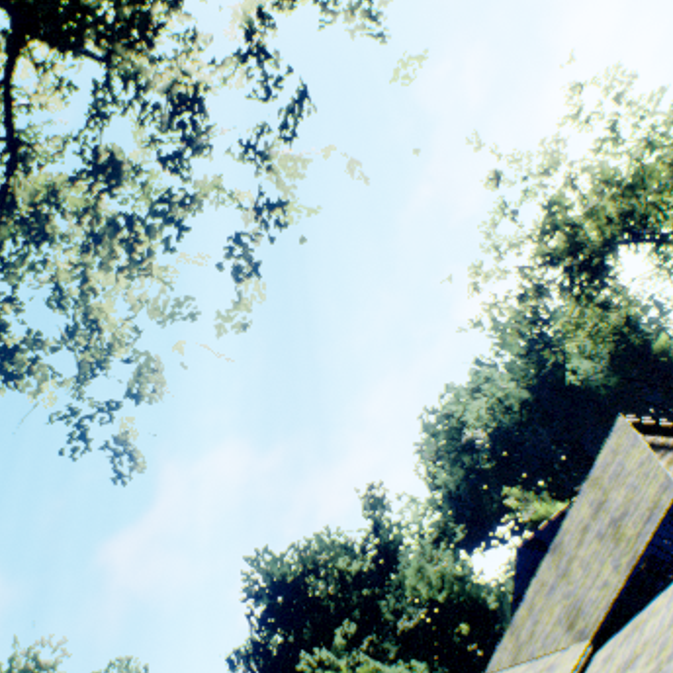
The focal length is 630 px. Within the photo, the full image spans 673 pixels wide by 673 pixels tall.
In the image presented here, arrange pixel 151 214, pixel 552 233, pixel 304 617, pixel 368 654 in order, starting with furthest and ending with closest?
pixel 304 617 > pixel 368 654 > pixel 552 233 > pixel 151 214

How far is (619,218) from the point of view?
132 feet

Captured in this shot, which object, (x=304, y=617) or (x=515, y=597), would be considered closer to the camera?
(x=515, y=597)

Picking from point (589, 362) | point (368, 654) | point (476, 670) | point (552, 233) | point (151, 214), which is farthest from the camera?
point (589, 362)

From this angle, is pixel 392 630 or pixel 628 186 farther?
pixel 392 630

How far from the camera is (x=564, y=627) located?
693 inches

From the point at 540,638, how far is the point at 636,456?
6032 mm

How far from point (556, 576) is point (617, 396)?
236ft

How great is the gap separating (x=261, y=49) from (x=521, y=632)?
1952cm

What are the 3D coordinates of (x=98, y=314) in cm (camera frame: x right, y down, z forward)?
(-569, -52, 1419)

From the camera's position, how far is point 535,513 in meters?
71.8

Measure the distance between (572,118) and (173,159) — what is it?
1514 inches

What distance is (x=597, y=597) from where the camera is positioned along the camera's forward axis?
16393 mm

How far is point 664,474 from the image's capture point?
52.1ft

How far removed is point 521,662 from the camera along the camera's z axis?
19.6 meters

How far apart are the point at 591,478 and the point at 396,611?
3596cm

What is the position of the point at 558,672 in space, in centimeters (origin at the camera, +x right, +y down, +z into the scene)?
(499, 780, 1494)

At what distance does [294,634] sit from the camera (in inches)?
2159

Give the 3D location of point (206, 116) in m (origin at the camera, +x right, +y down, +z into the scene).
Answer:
(-1.37, -2.22, 6.38)

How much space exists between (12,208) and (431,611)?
150 feet

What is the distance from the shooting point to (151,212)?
8193mm

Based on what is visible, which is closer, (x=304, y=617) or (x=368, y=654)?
(x=368, y=654)

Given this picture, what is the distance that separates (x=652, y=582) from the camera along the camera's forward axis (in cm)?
2361
